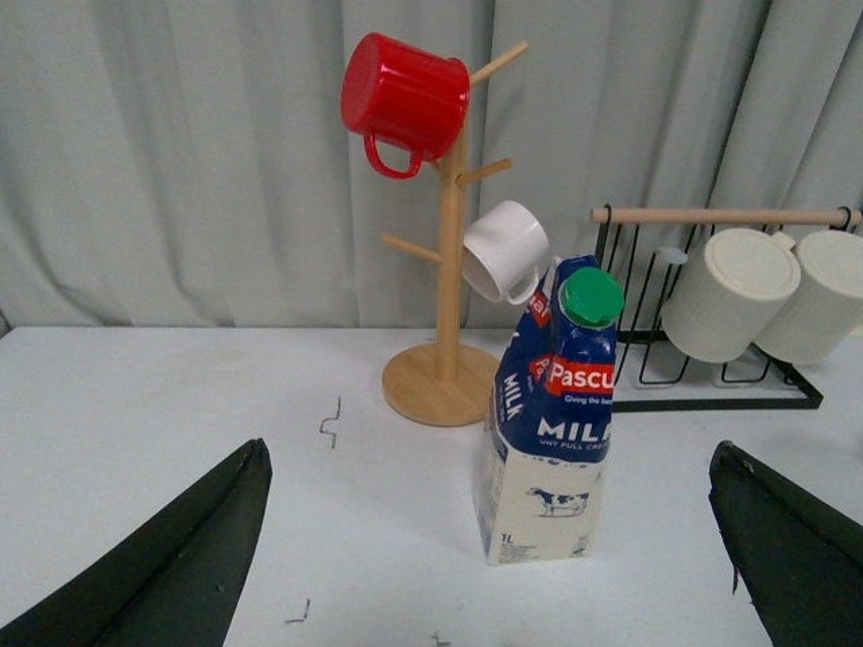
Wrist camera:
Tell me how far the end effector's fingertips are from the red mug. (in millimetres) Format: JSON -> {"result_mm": 305}
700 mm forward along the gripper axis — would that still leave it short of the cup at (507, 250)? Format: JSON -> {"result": false}
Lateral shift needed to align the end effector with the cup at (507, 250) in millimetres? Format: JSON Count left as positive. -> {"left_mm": -57}
